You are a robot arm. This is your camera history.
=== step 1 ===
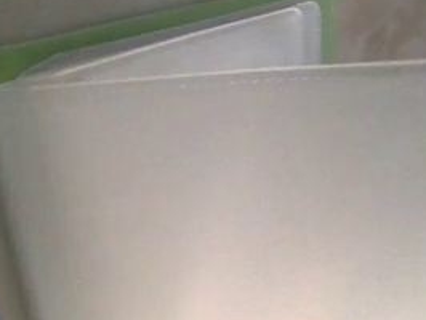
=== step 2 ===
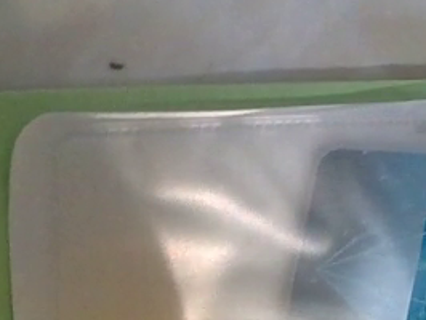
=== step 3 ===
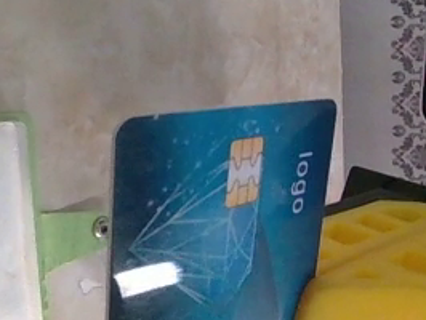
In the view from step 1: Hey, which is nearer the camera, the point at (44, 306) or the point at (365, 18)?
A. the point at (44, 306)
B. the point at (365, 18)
A. the point at (44, 306)
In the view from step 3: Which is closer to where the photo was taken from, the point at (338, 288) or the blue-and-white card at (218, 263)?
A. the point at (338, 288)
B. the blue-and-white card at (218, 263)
B. the blue-and-white card at (218, 263)
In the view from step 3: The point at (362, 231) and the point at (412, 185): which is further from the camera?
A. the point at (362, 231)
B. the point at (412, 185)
B. the point at (412, 185)
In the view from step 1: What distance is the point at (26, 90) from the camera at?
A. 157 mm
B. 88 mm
B. 88 mm
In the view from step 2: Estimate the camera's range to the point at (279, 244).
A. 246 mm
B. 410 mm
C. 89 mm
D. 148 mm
C. 89 mm
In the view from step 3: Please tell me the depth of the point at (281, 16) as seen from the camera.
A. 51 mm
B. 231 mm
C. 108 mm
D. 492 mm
D. 492 mm
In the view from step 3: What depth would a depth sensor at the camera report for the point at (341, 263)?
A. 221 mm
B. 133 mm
B. 133 mm
